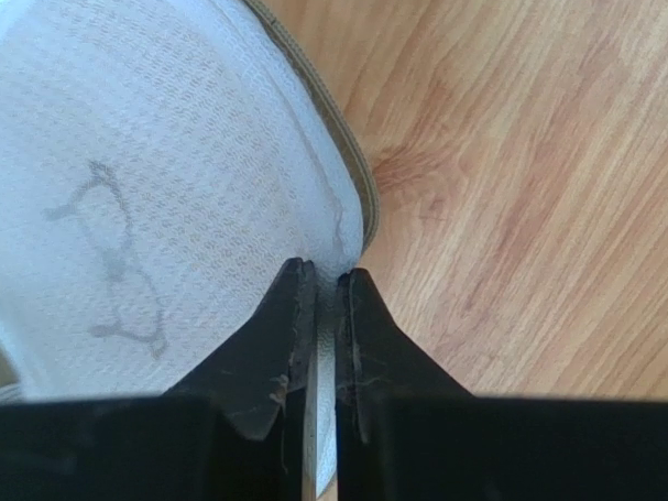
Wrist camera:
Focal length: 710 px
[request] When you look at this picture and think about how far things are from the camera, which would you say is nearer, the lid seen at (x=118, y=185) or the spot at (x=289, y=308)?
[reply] spot at (x=289, y=308)
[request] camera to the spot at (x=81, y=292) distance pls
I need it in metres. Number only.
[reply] 0.198
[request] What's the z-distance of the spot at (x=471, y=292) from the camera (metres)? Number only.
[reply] 0.224
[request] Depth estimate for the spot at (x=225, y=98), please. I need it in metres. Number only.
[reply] 0.163
